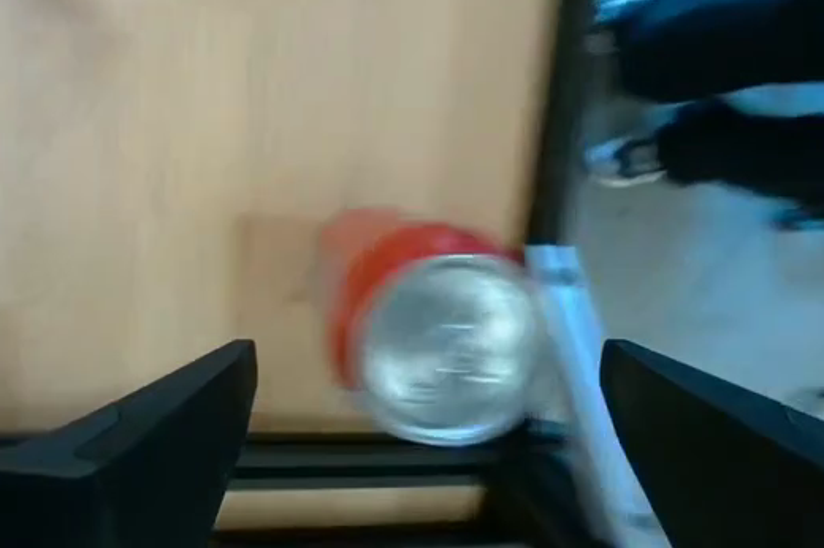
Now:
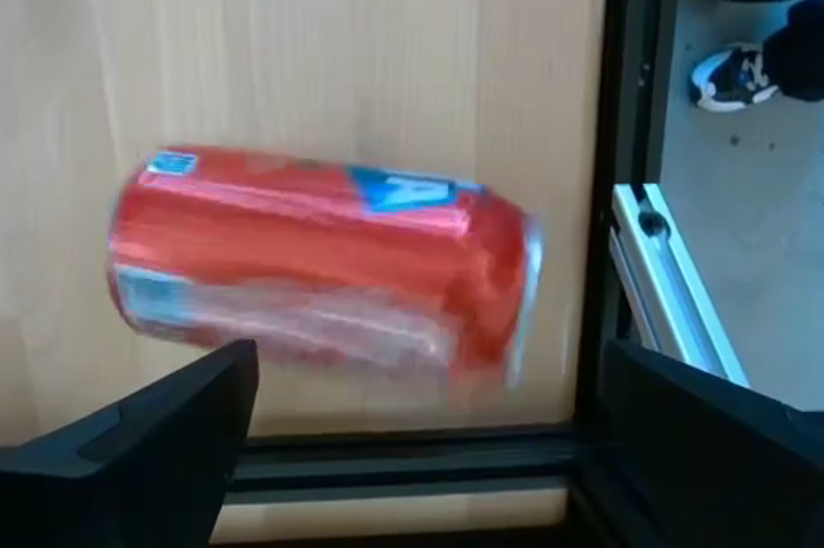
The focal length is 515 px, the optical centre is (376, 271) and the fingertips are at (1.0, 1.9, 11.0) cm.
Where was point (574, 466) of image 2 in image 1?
[493, 466]
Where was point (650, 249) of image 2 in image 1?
[567, 297]
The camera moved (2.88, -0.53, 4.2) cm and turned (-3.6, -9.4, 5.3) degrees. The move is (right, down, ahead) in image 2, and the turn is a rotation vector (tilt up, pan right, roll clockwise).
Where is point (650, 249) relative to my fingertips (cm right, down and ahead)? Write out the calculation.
Match in image 1: (567, 297)
Lens distortion: small, but the point shifts too little to triangulate reliably
Depth by eye ≈ 19.9 cm
Right of the camera = (x - centre x) × depth / focal length = (650 - 376) × 19.9 / 515 = 10.6 cm
Down from the camera = (y - centre y) × depth / focal length = (249 - 271) × 19.9 / 515 = -0.9 cm
Offset = (right, down, depth) - fingertips = (10.6, -0.9, 19.9) - (1.0, 1.9, 11.0) = (9.6, -2.8, 8.9) cm
If I closed now, would that point be between the fingertips? no
